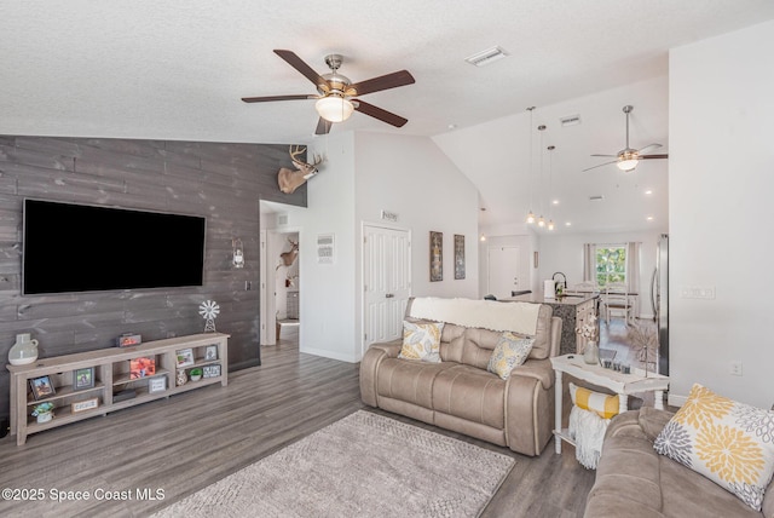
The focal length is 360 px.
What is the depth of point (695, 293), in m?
3.45
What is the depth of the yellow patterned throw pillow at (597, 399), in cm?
251.2
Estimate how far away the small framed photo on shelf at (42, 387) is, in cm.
313.7
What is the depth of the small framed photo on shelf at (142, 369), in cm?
372.5
